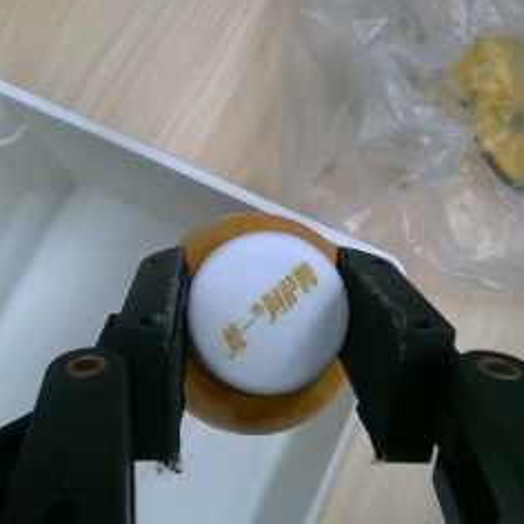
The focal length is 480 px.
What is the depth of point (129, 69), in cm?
27.9
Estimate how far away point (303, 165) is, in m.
0.245
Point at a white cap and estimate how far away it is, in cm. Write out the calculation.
Pixel: (267, 303)
Edges: (267, 232), (267, 394)
Span in pixels = 394 − 232 = 162 px
Actual span ≈ 3.1 cm
Distance = focal length × actual span ÷ span in pixels = 480 × 3.1 ÷ 162 = 9.2 cm
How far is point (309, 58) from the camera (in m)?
0.222
